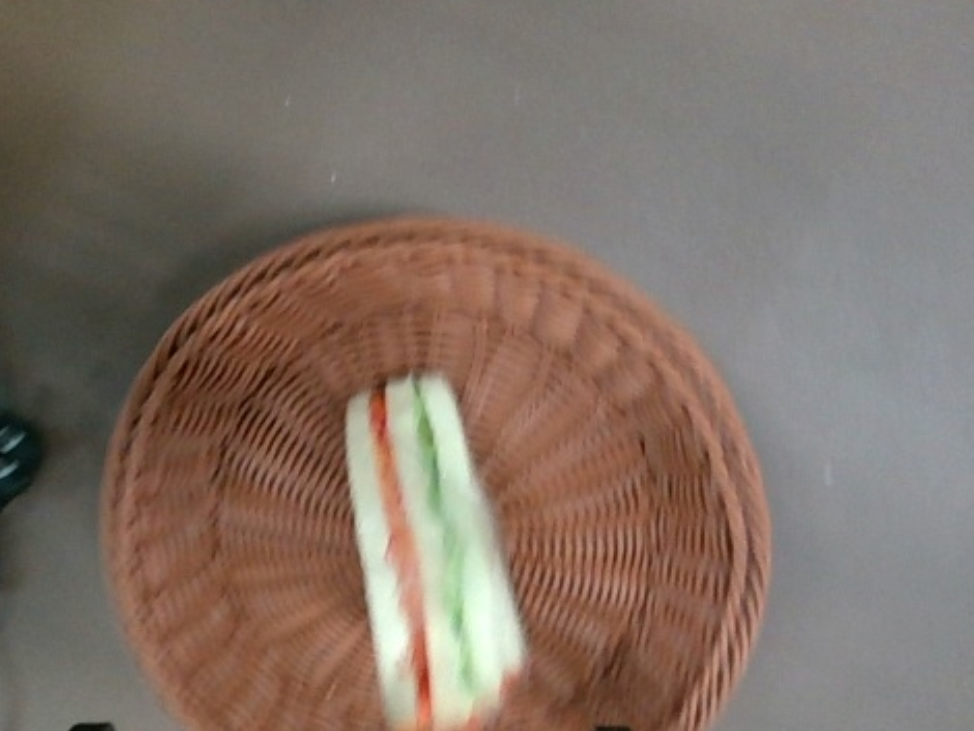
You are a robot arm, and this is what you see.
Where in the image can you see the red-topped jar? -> not in this picture
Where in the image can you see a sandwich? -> column 430, row 558
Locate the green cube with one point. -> not in this picture
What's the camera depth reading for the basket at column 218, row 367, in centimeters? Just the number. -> 35.7
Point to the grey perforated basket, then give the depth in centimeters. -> no grey perforated basket in this image
